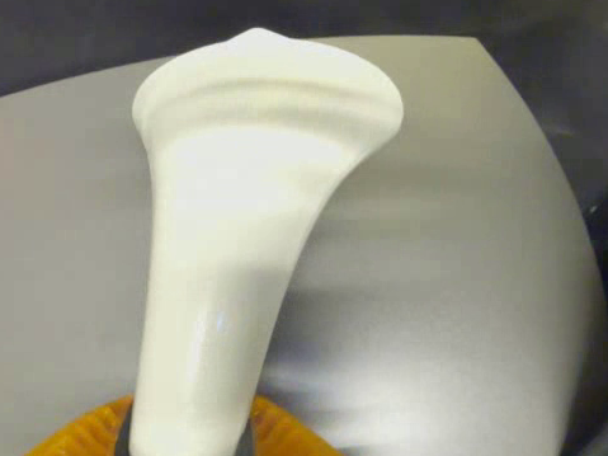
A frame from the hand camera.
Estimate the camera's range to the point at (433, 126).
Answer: 191 millimeters
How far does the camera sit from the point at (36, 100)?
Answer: 186 millimeters
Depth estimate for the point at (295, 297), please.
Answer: 150 millimeters
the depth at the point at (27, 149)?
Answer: 170 millimeters
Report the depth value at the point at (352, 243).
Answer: 161 millimeters
